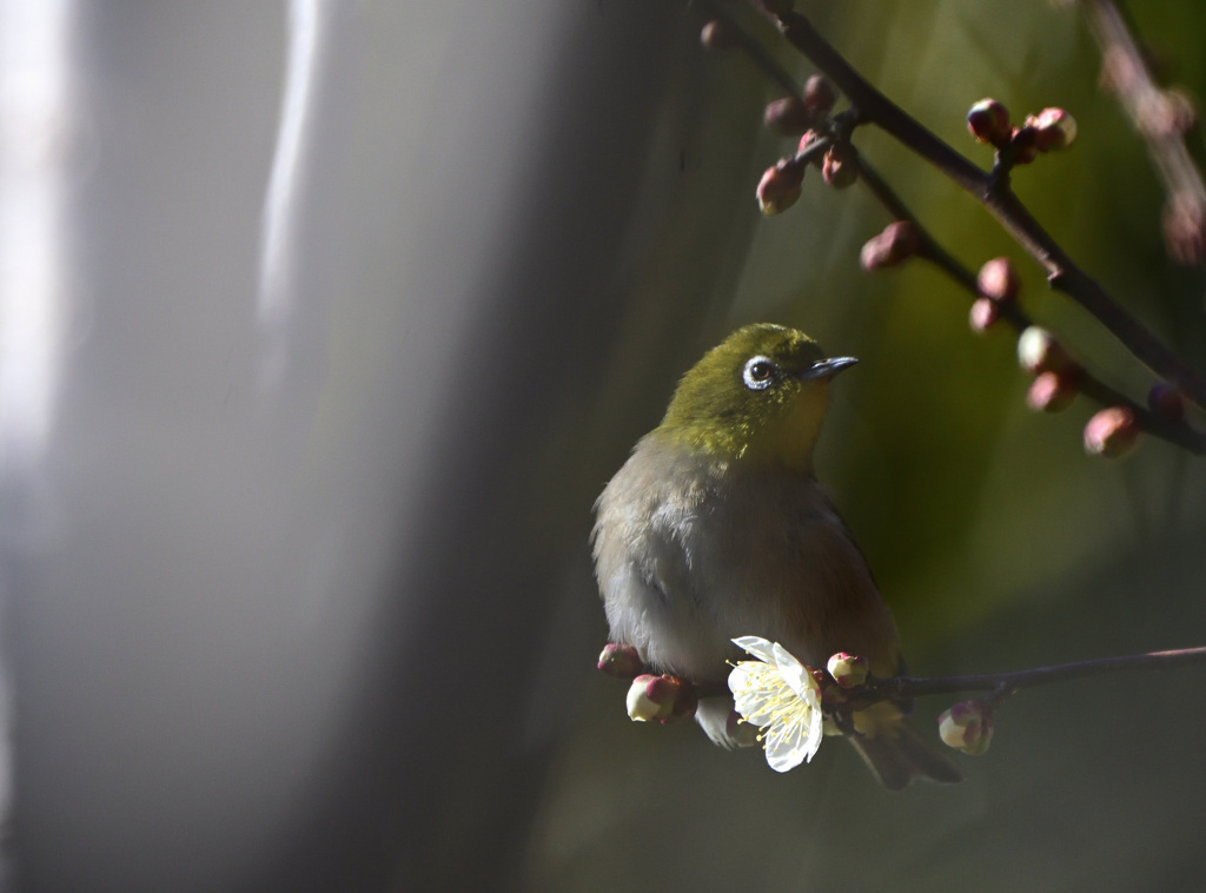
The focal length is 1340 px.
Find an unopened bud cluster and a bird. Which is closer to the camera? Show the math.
Unopened bud cluster: at (804, 125), depth ≈ 21.6 cm
Bird: at (747, 541), depth ≈ 24.8 cm
Compare the depths: 21.6 < 24.8
Closer: unopened bud cluster
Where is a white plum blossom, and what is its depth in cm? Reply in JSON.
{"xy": [777, 701], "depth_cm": 21.3}
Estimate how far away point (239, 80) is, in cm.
27.1
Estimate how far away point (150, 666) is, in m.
0.277
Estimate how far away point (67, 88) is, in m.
0.275
